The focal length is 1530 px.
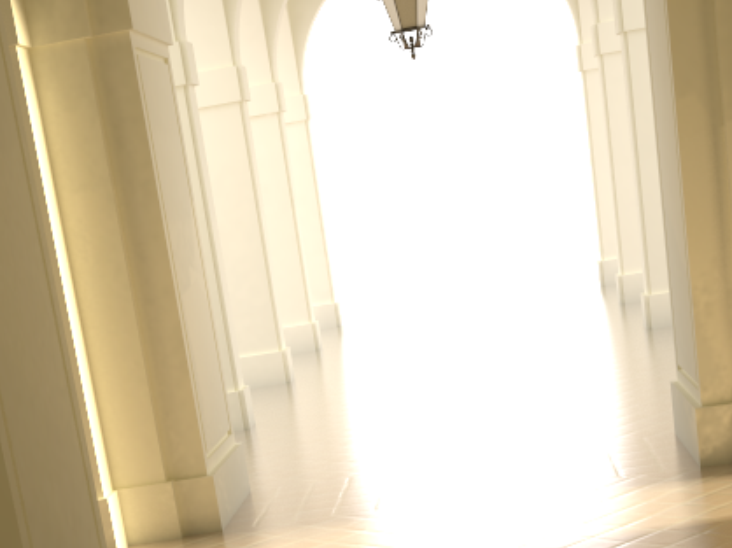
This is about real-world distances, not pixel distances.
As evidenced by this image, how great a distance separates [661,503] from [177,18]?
8417 mm

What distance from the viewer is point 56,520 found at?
7.46 metres

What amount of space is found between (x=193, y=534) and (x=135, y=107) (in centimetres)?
307

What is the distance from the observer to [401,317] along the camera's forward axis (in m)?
27.8

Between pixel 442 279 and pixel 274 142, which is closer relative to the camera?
pixel 274 142

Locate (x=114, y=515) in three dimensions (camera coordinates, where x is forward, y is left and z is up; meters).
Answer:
(11.09, 1.84, -1.73)

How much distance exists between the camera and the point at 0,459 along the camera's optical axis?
22.5 ft

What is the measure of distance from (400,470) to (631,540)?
3.77 metres

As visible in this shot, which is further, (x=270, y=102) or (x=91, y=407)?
(x=270, y=102)

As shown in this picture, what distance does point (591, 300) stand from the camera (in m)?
25.4

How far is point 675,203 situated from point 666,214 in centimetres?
62

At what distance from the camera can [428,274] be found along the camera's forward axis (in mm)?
39501

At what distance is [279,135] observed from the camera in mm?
24100

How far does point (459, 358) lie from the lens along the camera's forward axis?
2018cm

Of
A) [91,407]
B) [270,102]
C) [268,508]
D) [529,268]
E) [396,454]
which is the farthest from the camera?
[529,268]

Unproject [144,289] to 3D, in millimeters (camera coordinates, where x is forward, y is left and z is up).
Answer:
(11324, 1605, -110)

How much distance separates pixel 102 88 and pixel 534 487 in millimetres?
4172

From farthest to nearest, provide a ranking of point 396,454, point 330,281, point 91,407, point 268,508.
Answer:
point 330,281 > point 396,454 > point 268,508 > point 91,407

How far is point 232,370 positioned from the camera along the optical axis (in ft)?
54.5

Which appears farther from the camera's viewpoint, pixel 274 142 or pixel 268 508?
pixel 274 142

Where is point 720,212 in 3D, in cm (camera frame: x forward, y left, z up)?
(1101, -241, 38)

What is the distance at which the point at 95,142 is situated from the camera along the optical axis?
11.2 m

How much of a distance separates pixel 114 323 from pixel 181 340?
0.50 m
